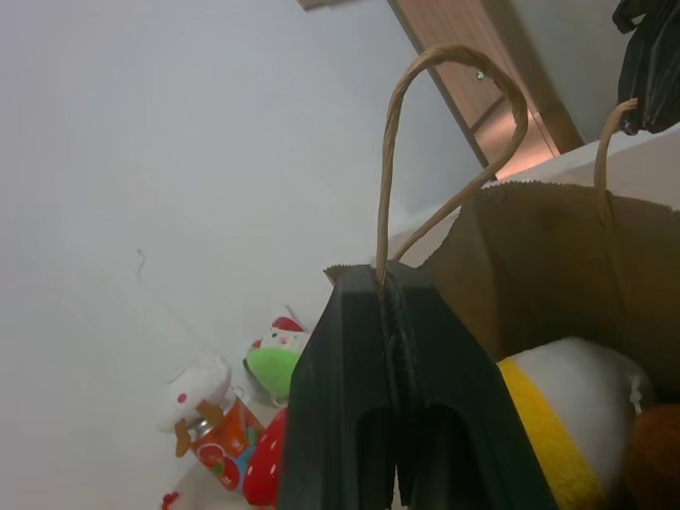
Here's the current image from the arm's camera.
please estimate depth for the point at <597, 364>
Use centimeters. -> 16.8 centimeters or so.
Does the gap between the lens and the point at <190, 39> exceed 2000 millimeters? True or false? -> False
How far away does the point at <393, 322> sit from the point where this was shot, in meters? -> I'd say 0.072 meters.
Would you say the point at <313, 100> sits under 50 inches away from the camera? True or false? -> True
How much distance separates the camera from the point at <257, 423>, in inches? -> Around 16.6 inches.
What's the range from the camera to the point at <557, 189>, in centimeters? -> It's roughly 16.1 centimeters from the lens.
